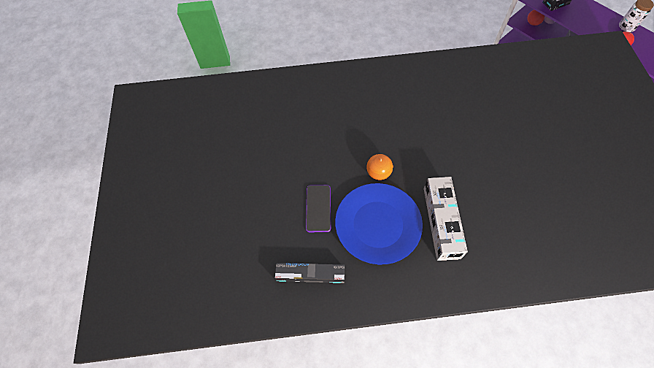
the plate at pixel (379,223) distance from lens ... 1.166 m
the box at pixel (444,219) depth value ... 1.099 m
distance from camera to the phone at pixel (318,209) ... 1.186 m
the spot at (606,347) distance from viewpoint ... 1.788 m
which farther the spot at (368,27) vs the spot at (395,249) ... the spot at (368,27)
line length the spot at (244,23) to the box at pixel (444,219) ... 2.188 m
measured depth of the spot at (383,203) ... 1.194 m
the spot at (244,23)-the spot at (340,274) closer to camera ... the spot at (340,274)
